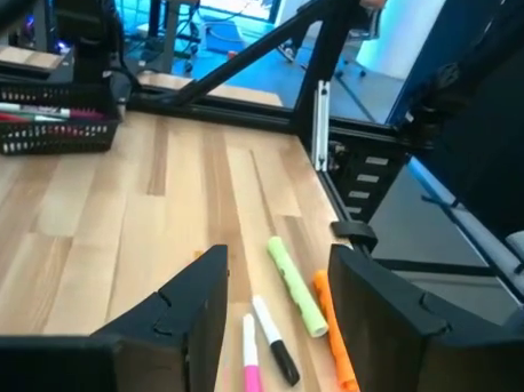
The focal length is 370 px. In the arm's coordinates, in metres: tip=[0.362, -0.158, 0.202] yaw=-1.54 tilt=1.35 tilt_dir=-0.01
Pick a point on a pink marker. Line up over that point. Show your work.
Pink marker: at (251, 345)
Going straight down, the gripper lands: below the image
Gap right in the image ≈ 0.031 m
Gap up in the image ≈ 0.113 m
Image right, in the arm's axes = (cos(yaw), sin(yaw)) = (cos(-1.54), sin(-1.54)) = (0.031, -1.000)
Image up, in the arm's axes = (-sin(yaw), cos(yaw)) = (1.000, 0.031)
Move = gap right * image right + gap up * image up = 0.031 * (0.031, -1.000) + 0.113 * (1.000, 0.031) = (0.114, -0.027) m
Goal = tip + move = (0.362, -0.158) + (0.114, -0.027) = (0.476, -0.185) m
Distance to move = sqrt(0.114^2 + (-0.027)^2) = 0.117 m
Lined up before the move (within 0.02 m)? 0.117 >= 0.02, so no
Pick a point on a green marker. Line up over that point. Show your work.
Green marker: at (311, 316)
Going straight down, the gripper lands: below the image
Gap right in the image ≈ 0.088 m
Gap up in the image ≈ 0.148 m
Image right, in the arm's axes = (cos(yaw), sin(yaw)) = (cos(-1.54), sin(-1.54)) = (0.031, -1.000)
Image up, in the arm's axes = (-sin(yaw), cos(yaw)) = (1.000, 0.031)
Move = gap right * image right + gap up * image up = 0.088 * (0.031, -1.000) + 0.148 * (1.000, 0.031) = (0.151, -0.083) m
Goal = tip + move = (0.362, -0.158) + (0.151, -0.083) = (0.513, -0.241) m
Distance to move = sqrt(0.151^2 + (-0.083)^2) = 0.172 m
Lined up before the move (within 0.02 m)? 0.172 >= 0.02, so no
